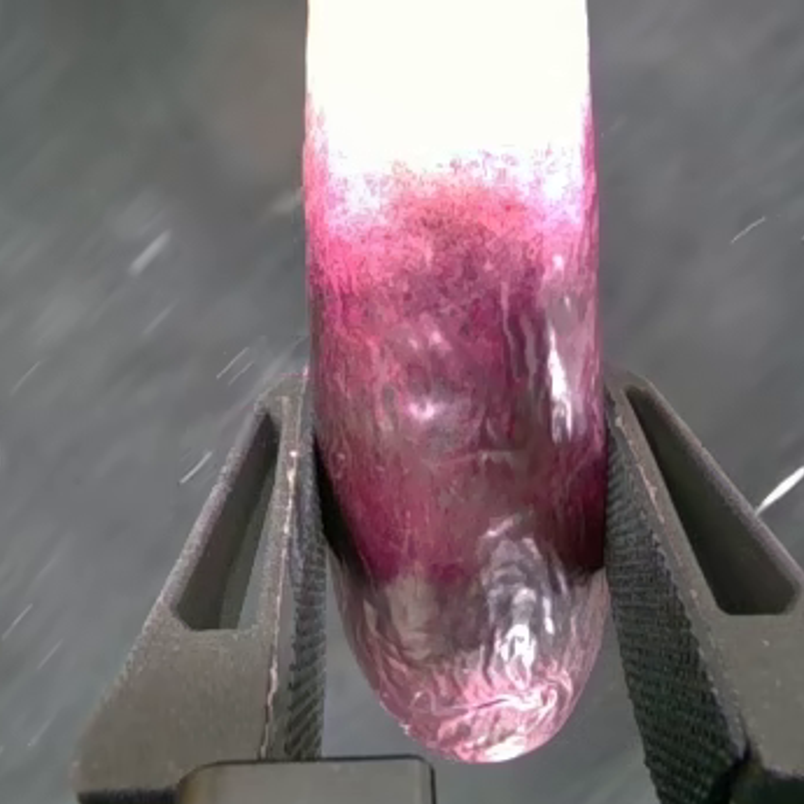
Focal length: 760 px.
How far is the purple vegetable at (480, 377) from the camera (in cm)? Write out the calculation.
Physical span ≈ 4.0 cm
Edges: (316, 384), (602, 372)
Span in pixels = √((602 - 316)² + (384 - 372)²) = 286 px
Distance = focal length × physical span / span in pixels = 760 × 4.0 / 286 = 10.6 cm
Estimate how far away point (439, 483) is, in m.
0.101
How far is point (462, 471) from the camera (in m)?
0.100
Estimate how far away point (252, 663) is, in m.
0.077
